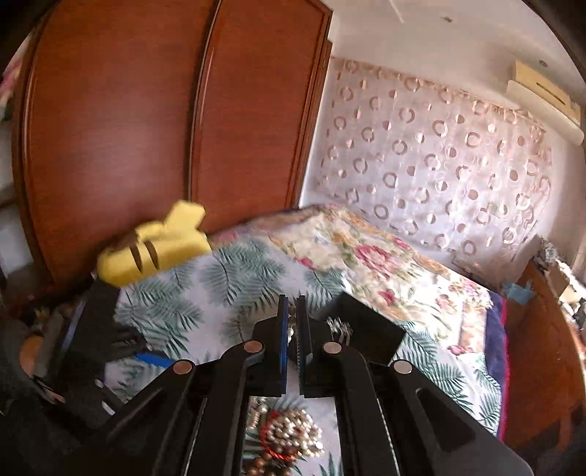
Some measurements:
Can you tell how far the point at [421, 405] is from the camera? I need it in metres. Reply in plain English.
The point at [421, 405] is at a depth of 0.046 metres.
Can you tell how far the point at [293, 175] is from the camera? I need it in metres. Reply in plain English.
The point at [293, 175] is at a depth of 1.398 metres.
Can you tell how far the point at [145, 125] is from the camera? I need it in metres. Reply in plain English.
The point at [145, 125] is at a depth of 0.600 metres.
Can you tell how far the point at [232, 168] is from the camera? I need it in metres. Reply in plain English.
The point at [232, 168] is at a depth of 1.001 metres.
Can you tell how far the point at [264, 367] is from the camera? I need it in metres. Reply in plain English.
The point at [264, 367] is at a depth of 0.071 metres.
